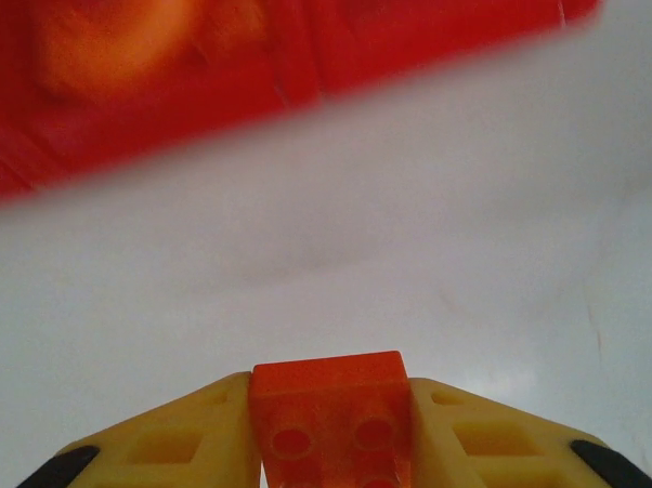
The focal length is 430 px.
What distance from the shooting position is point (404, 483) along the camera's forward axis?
0.090m

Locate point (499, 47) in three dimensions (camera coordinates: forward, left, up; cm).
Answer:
(17.7, -7.3, 8.3)

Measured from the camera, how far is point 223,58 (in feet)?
0.509

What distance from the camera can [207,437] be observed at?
0.222 feet

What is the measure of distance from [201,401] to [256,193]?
0.136m

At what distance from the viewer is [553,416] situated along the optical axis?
0.724ft

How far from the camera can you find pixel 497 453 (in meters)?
0.071

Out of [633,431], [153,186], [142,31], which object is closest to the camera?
[142,31]

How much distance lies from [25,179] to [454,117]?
18.7cm

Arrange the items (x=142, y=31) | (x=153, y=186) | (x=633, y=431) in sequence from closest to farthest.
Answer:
(x=142, y=31) < (x=153, y=186) < (x=633, y=431)

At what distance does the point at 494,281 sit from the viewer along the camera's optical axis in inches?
8.41

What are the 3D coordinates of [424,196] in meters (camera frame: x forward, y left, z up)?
(0.208, -0.048, 0.023)

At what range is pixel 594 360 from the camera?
220 mm

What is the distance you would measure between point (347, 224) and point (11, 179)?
0.138 m

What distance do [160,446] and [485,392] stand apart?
18.7 cm

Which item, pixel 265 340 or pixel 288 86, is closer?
pixel 288 86

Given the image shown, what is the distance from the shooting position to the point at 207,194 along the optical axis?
20.2 cm

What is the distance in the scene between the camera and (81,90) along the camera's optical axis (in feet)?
0.522

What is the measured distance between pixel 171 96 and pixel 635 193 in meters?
0.224

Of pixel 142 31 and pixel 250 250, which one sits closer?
pixel 142 31

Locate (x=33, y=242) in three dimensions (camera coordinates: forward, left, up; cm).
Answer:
(19.9, 13.8, 0.1)

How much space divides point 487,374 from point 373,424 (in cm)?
15.6

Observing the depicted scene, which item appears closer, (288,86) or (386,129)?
(288,86)
